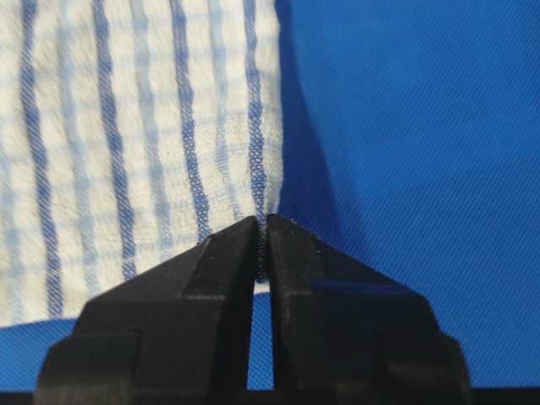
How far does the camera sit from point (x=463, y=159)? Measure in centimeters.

19.7 cm

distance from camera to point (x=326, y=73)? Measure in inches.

7.9 in

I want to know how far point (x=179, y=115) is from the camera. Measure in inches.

7.3 in

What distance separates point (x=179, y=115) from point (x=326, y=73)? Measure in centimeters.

5.7 cm

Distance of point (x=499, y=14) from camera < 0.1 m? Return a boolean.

False

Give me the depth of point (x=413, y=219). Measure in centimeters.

19.6 cm

